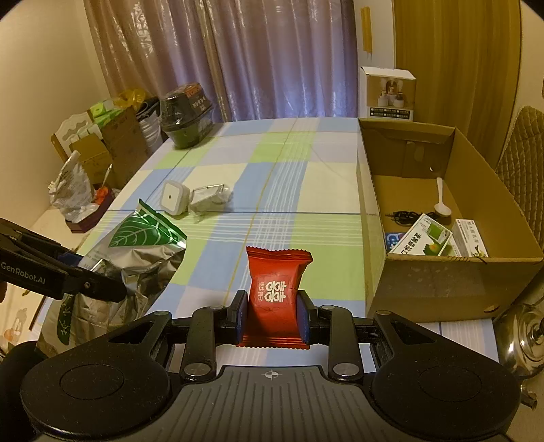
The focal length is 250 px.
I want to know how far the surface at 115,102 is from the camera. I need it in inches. around 48.6 inches
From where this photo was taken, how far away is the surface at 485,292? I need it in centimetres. around 20.9 centimetres
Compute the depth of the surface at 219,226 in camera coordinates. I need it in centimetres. around 46.2 centimetres
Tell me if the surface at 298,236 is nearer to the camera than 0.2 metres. no
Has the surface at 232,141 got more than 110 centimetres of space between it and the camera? no
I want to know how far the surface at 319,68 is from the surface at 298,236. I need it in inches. around 54.1 inches
